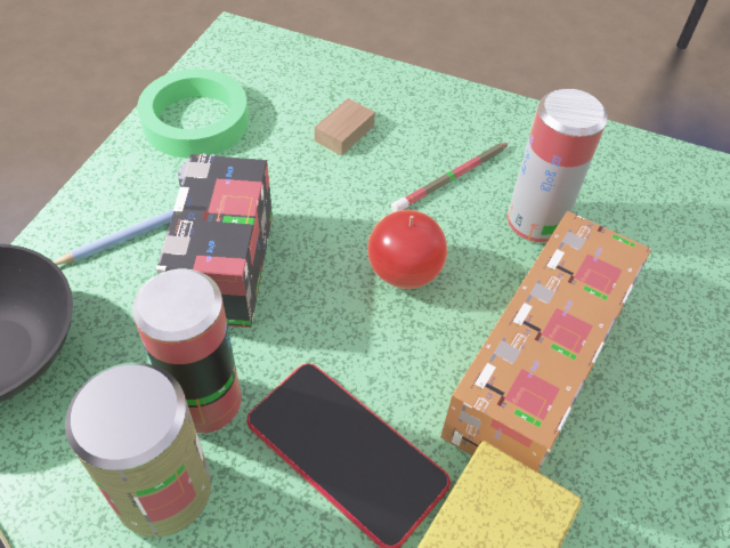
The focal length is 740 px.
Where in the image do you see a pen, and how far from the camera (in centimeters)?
(115, 238), 63.1 centimeters

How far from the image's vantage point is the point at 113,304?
0.601 m

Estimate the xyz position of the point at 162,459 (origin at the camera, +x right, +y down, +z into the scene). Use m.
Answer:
(-0.112, 0.102, 0.408)

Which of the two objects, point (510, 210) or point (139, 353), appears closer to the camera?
point (139, 353)

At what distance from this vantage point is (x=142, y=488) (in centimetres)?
42.0

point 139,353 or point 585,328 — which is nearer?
point 585,328

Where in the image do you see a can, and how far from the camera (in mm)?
(556, 162), 576 mm

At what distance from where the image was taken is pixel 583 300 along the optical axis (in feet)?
1.765

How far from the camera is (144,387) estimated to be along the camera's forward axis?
16.59 inches

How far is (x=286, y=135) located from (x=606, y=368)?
1.215ft

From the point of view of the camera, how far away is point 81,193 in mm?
672

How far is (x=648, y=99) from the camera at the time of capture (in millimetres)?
1791

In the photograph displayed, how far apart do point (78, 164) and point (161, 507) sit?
4.253ft

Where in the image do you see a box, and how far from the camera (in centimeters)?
[545,343], 51.5 centimeters

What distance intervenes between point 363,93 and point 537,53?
125.7cm

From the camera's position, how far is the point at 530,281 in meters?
0.547

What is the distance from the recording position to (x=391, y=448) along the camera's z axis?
0.526m

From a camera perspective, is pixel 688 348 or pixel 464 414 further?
pixel 688 348

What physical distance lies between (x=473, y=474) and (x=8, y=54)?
5.744ft

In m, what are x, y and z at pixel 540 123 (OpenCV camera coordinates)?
(0.134, -0.115, 0.566)
